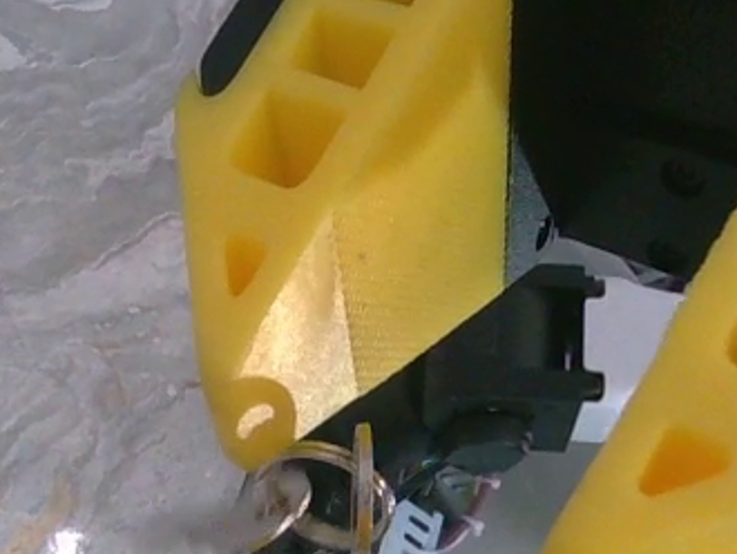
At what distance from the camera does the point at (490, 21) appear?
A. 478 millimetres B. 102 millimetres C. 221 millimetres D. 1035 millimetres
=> B
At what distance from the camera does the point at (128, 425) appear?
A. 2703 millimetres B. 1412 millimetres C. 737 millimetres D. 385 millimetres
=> D
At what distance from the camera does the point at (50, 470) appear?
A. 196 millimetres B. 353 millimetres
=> B
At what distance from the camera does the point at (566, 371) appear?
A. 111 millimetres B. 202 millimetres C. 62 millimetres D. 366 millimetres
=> D
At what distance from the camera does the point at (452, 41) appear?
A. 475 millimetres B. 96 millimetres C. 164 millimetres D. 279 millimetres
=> B
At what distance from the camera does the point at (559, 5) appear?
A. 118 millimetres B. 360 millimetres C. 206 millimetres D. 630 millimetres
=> A
